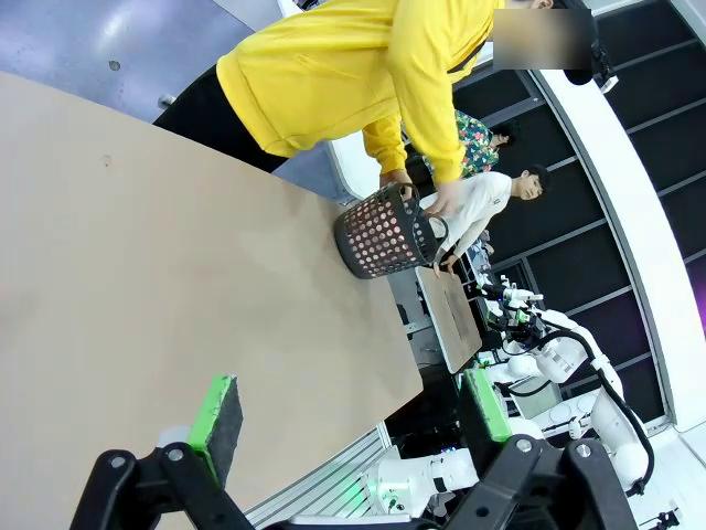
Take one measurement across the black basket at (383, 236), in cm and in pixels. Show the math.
Physical span ≈ 19.6 cm
Edges: (368, 198), (399, 270)
Apparent span = √((399 − 368)² + (270 − 198)²) = 78 px
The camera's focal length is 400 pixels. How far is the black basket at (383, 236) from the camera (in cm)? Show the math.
Depth = focal length × physical span ÷ apparent span = 400 × 19.6 ÷ 78 = 100.5 cm
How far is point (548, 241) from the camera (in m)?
4.361
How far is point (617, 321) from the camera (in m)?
3.944
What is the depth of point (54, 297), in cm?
34.1
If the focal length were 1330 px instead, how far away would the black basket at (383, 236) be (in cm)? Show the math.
Depth = focal length × physical span ÷ apparent span = 1330 × 19.6 ÷ 78 = 334.2 cm
